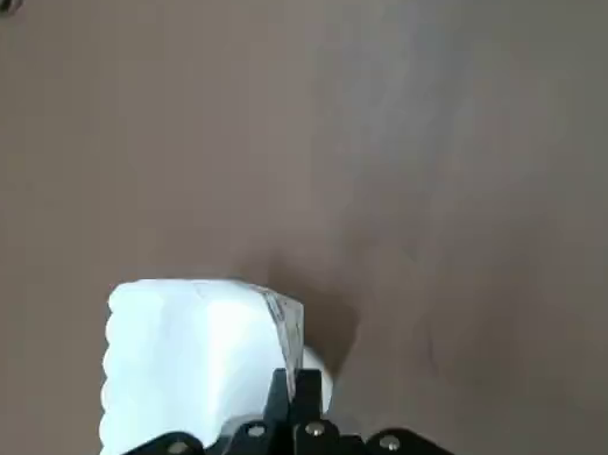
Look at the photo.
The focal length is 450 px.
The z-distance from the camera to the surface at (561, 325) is 0.293 m.
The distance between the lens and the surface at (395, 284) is 0.316 m.
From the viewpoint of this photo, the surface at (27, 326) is 0.395 m away.
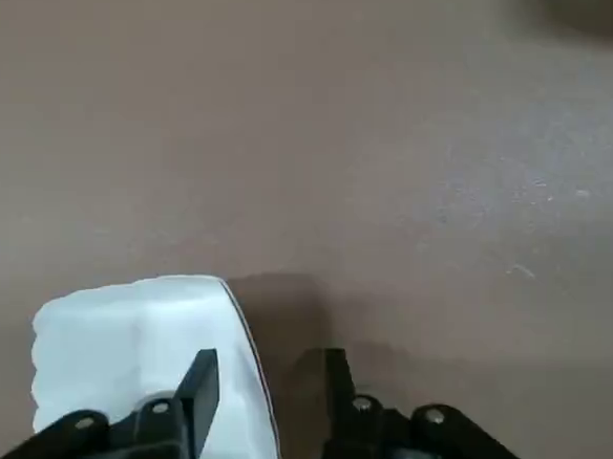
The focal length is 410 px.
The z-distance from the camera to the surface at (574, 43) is 0.164 m.
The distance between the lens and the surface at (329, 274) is 0.171 m.
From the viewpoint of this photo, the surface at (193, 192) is 0.183 m away.
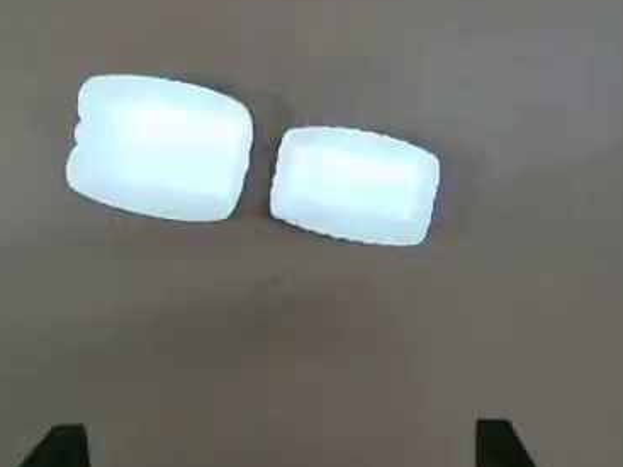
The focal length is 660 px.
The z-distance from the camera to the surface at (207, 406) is 0.599 m.
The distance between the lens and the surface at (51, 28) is 0.572 m.
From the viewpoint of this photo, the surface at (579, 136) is 0.534 m away.
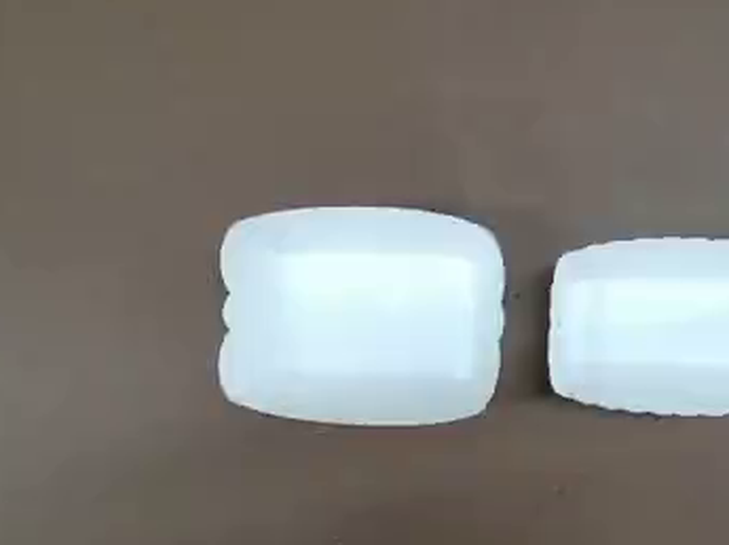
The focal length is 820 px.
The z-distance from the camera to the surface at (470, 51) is 0.454 m.
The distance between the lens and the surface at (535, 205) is 0.444 m.
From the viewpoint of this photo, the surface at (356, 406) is 0.425 m away.
